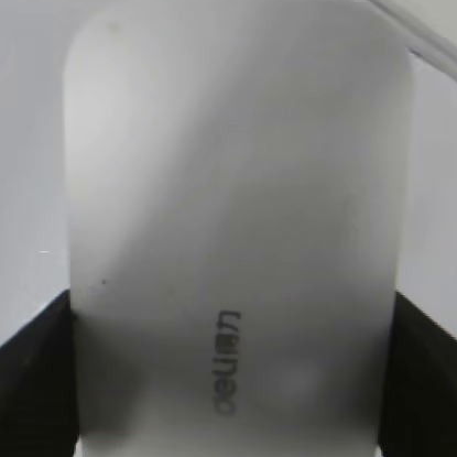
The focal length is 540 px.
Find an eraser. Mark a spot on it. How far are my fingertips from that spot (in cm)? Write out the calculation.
Where the fingertips would meet: pixel (226, 324), depth: about 12.1 cm
Eraser: pixel (235, 209), depth: about 9.8 cm
Ahead = object depth - fingertip depth = 9.8 - 12.1 = -2.3 cm
Right of the fingertips: about 0.2 cm
Down from the fingertips: about -2.6 cm
Total distance = sqrt(ahead^2 + right^2 + down^2) = sqrt((-2.3)^2 + 0.2^2 + (-2.6)^2) = 3.5 cm
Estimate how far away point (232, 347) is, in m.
0.104
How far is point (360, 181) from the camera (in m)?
0.097
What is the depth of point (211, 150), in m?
0.095
